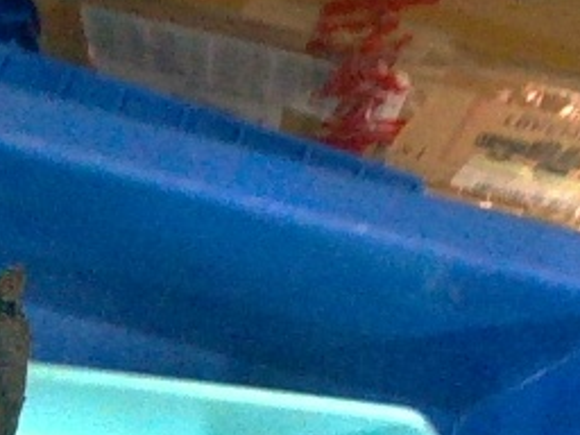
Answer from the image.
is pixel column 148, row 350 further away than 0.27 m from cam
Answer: yes
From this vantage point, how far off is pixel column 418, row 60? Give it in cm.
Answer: about 47 cm
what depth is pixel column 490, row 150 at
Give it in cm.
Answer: about 55 cm
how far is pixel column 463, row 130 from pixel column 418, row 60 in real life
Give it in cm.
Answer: about 7 cm
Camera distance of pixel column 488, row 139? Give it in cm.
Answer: about 53 cm
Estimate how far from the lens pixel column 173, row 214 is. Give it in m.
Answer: about 0.25 m
